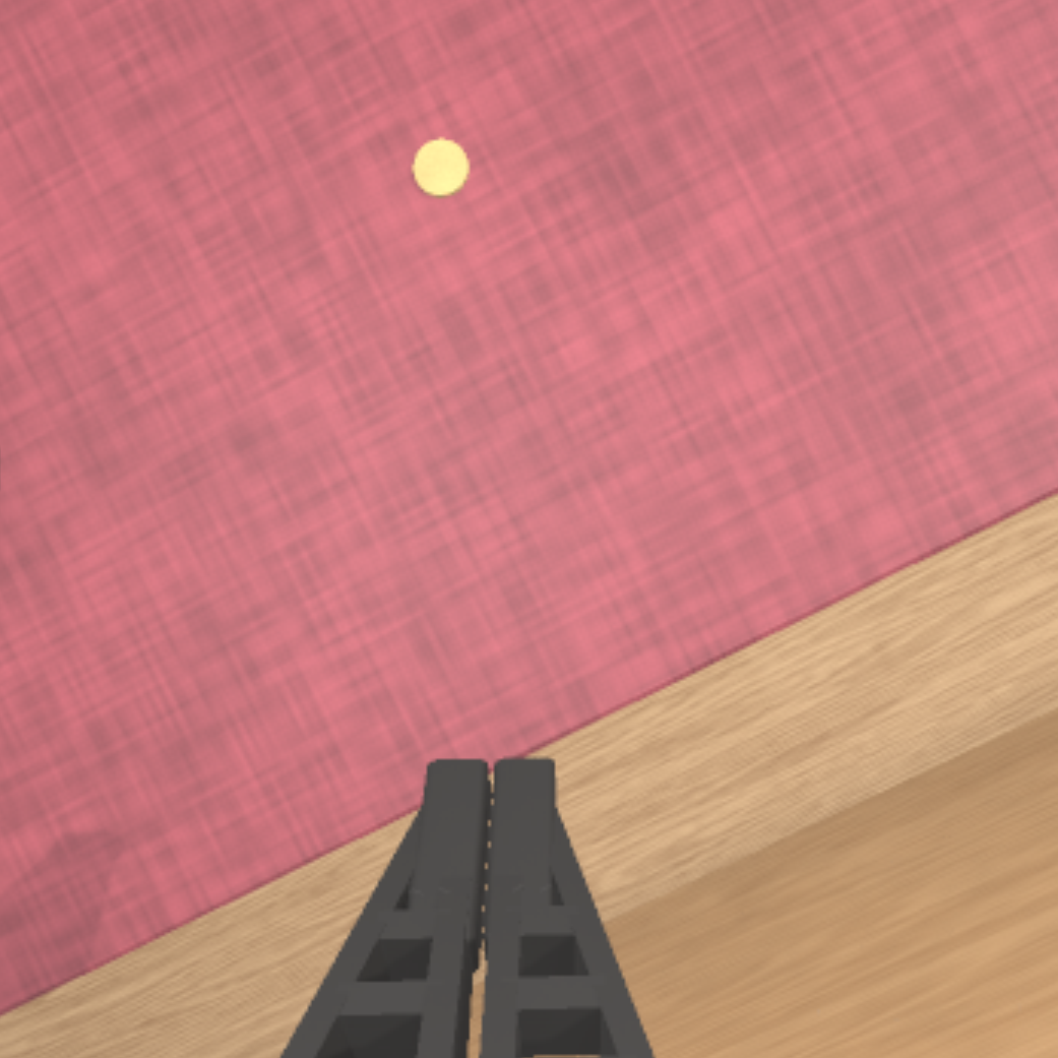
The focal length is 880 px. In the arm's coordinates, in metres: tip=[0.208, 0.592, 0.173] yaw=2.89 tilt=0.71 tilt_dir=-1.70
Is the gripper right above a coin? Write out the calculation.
Coin: at (440, 169)
Going straight down, the gripper lands at: (603, 666)
Gap right in the image ≈ -0.051 m
Gap up in the image ≈ 0.167 m
Image right, in the arm's axes = (cos(yaw), sin(yaw)) = (cos(2.89), sin(2.89)) = (-0.969, 0.249)
Image up, in the arm's axes = (-sin(yaw), cos(yaw)) = (-0.249, -0.969)
Move = gap right · image right + gap up · image up = -0.051 · (-0.969, 0.249) + 0.167 · (-0.249, -0.969) = (0.008, -0.175) m
New position = tip + move = (0.208, 0.592) + (0.008, -0.175) = (0.216, 0.417) m
Length of the move = √(0.008² + (-0.175)²) = 0.175 m
Lined up (within 0.02 m)? 0.175 ≥ 0.02, so no
